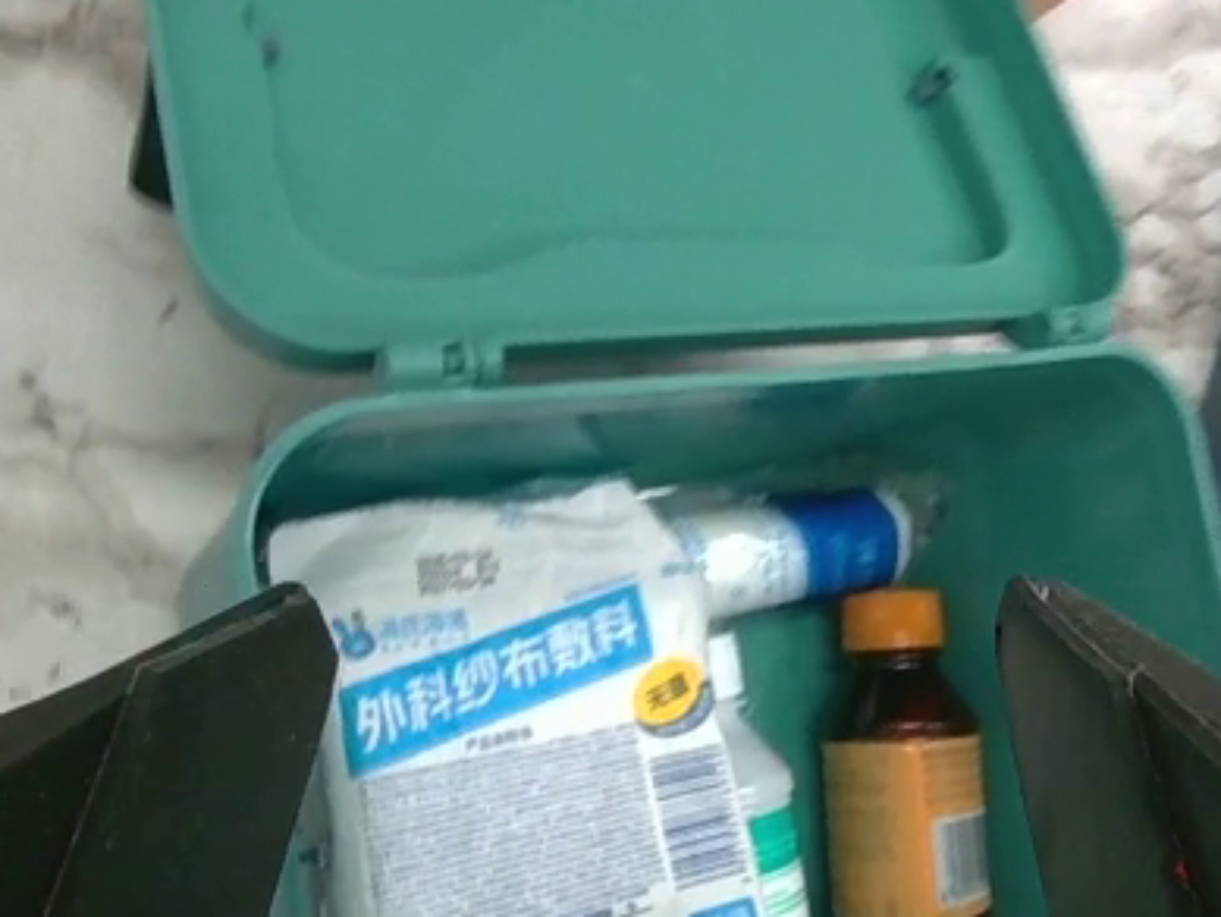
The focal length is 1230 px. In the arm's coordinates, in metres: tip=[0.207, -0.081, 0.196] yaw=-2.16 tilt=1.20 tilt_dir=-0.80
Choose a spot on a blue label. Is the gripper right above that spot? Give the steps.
Blue label: at (434, 701)
Where the gripper would land: (420, 677)
Offset right in the image ≈ 0.003 m
Offset up in the image ≈ -0.005 m
Image right, in the arm's axes = (cos(yaw), sin(yaw)) = (cos(-2.16), sin(-2.16)) = (-0.556, -0.831)
Image up, in the arm's axes = (-sin(yaw), cos(yaw)) = (0.831, -0.556)
Move = offset right × image right + offset up × image up = 0.003 × (-0.556, -0.831) + (-0.005) × (0.831, -0.556) = (-0.006, 0.000) m
Target = tip + move = (0.207, -0.081) + (-0.006, 0.000) = (0.201, -0.081) m
Length of the move = √((-0.006)² + 0.000²) = 0.006 m
Lined up (within 0.02 m)? 0.006 < 0.02, so yes
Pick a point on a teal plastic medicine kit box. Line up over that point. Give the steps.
Teal plastic medicine kit box: at (572, 61)
Where the gripper would land: (420, 677)
Offset right in the image ≈ 0.023 m
Offset up in the image ≈ 0.135 m
Image right, in the arm's axes = (cos(yaw), sin(yaw)) = (cos(-2.16), sin(-2.16)) = (-0.556, -0.831)
Image up, in the arm's axes = (-sin(yaw), cos(yaw)) = (0.831, -0.556)
Move = offset right × image right + offset up × image up = 0.023 × (-0.556, -0.831) + 0.135 × (0.831, -0.556) = (0.099, -0.094) m
Target = tip + move = (0.207, -0.081) + (0.099, -0.094) = (0.306, -0.175) m
Length of the move = √(0.099² + (-0.094)²) = 0.137 m
Already lined up (within 0.02 m)? 0.137 ≥ 0.02, so no
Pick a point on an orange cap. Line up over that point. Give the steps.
Orange cap: at (886, 617)
Where the gripper would land: (420, 677)
Offset right in the image ≈ 0.142 m
Offset up in the image ≈ 0.027 m
Image right, in the arm's axes = (cos(yaw), sin(yaw)) = (cos(-2.16), sin(-2.16)) = (-0.556, -0.831)
Image up, in the arm's axes = (-sin(yaw), cos(yaw)) = (0.831, -0.556)
Move = offset right × image right + offset up × image up = 0.142 × (-0.556, -0.831) + 0.027 × (0.831, -0.556) = (-0.057, -0.133) m
Target = tip + move = (0.207, -0.081) + (-0.057, -0.133) = (0.150, -0.214) m
Length of the move = √((-0.057)² + (-0.133)²) = 0.145 m
Already lined up (within 0.02 m)? 0.145 ≥ 0.02, so no
